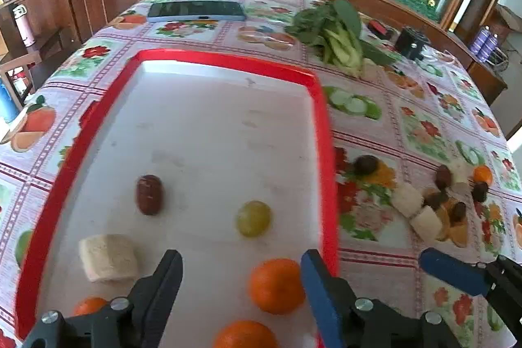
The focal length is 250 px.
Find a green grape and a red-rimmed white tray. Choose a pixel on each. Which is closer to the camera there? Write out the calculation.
Green grape: pixel (254, 214), depth: about 16.4 cm
Red-rimmed white tray: pixel (227, 129), depth: about 22.1 cm
Comparison: 16.4 < 22.1
Answer: green grape
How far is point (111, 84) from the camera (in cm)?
20.1
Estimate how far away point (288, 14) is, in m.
0.38
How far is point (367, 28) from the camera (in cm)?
41.7
